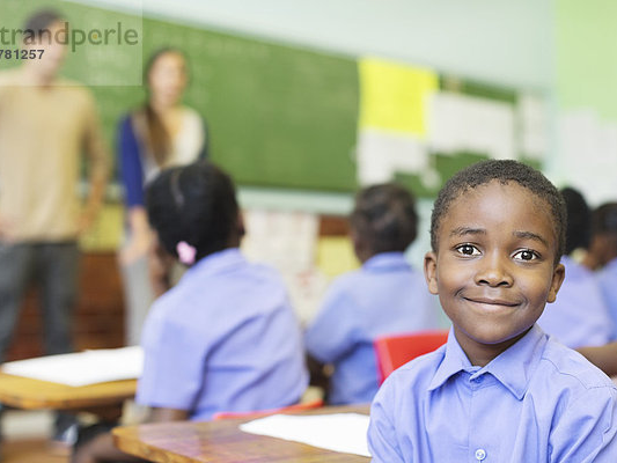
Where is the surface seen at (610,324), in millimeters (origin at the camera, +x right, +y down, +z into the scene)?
(945, 291, 2514)

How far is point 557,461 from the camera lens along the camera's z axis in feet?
3.36

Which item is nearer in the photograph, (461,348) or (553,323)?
(461,348)

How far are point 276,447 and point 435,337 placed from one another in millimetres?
631

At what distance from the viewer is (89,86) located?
4259 mm

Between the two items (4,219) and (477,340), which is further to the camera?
(4,219)

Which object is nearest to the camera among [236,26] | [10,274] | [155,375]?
[155,375]

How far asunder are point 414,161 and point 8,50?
3010 millimetres

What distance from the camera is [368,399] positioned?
231cm

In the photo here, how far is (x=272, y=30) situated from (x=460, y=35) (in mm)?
1730

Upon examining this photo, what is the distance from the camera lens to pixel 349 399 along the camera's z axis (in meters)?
2.35

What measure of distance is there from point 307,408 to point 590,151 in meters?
5.23

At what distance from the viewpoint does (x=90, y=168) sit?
416 centimetres

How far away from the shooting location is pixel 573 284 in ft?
7.84

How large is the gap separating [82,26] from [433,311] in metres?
2.65

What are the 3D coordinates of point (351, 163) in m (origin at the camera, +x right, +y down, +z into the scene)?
(0.29, -0.46, 5.53)

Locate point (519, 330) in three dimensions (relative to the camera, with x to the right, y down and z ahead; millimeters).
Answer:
(284, 134, 1086)

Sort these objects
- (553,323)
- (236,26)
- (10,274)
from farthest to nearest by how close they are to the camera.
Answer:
1. (236,26)
2. (10,274)
3. (553,323)

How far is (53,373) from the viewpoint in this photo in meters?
2.21

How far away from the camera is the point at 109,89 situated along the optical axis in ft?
14.4

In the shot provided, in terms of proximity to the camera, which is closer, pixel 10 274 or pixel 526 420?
pixel 526 420

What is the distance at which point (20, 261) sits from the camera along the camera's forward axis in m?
3.76

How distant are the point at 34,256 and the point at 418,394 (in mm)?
3066
